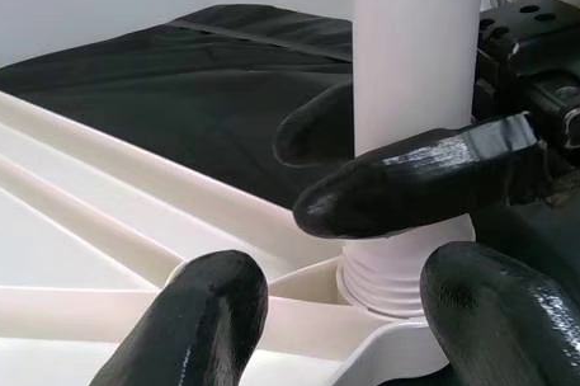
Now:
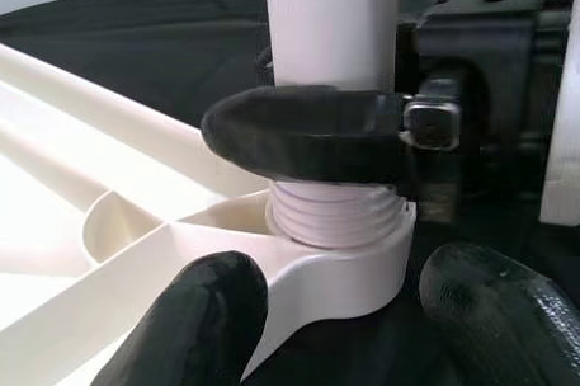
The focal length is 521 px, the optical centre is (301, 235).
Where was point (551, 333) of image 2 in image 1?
on the gripper
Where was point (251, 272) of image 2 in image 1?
on the gripper
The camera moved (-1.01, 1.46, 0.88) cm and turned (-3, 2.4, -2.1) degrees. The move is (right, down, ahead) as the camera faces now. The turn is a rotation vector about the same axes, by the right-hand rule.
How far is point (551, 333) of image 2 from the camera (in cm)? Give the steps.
Same point in image 1: it moves with the camera, so can't triangulate
Depth by eye: about 6.5 cm
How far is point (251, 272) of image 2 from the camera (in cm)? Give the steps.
Same point in image 1: it moves with the camera, so can't triangulate
Depth by eye: about 9.4 cm
